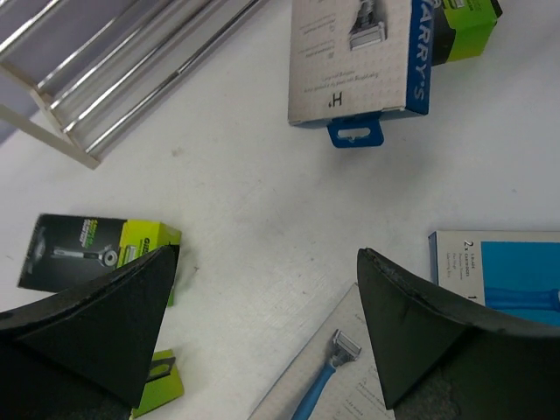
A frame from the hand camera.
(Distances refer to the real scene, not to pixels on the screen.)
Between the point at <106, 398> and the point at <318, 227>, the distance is 13.3 in.
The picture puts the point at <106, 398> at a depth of 3.6 in.
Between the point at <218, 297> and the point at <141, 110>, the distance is 12.2 in.
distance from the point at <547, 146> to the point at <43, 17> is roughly 26.9 in
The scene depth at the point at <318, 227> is 16.3 in.
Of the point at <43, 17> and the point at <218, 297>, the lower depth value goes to the point at <218, 297>.
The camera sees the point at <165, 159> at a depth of 19.3 in.
